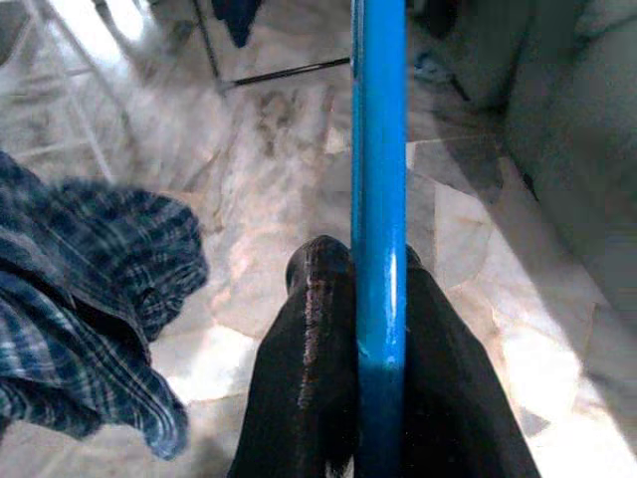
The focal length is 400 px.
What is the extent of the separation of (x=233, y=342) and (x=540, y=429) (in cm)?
59.6

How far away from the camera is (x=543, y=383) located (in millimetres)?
752

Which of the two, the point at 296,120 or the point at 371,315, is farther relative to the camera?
the point at 296,120

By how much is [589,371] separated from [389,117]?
2.954 feet

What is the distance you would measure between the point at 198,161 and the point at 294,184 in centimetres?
28.3

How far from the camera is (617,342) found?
2.563ft

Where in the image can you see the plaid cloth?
(75, 309)

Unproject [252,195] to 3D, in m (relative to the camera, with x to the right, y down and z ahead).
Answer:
(-0.168, -0.100, 1.007)

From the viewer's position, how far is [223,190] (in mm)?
1022

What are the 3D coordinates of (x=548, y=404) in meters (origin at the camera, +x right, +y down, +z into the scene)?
(0.423, 0.311, 0.734)

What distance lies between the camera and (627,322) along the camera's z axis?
753mm

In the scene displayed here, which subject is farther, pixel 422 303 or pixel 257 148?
pixel 257 148

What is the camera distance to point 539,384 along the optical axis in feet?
2.463

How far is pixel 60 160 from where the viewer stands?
1.131m

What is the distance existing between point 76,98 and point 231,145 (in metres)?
0.378

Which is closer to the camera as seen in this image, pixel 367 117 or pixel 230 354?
pixel 367 117

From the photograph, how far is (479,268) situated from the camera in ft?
2.837

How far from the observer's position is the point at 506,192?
0.957 m
